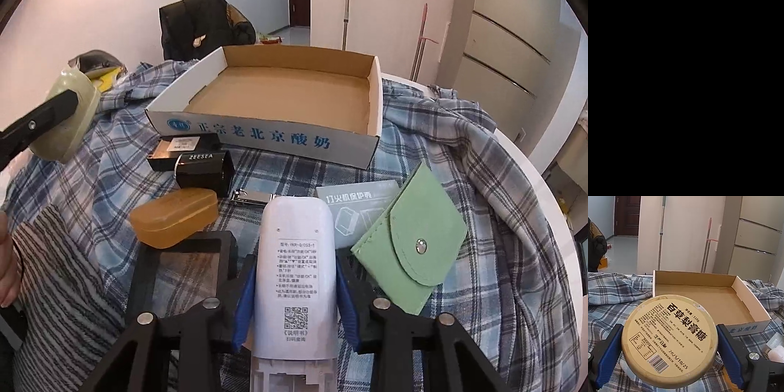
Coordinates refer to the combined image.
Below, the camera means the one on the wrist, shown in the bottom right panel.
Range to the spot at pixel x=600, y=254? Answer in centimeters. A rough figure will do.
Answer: approximately 121 centimeters
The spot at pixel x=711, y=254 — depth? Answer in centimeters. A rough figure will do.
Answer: approximately 175 centimeters
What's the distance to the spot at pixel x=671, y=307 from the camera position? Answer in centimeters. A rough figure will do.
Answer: approximately 11 centimeters
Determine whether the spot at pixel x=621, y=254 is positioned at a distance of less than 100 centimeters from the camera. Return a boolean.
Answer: false
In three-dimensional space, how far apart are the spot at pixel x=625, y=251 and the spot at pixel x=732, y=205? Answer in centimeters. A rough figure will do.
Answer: approximately 231 centimeters
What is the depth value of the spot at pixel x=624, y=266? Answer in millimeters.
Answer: approximately 2154 millimeters
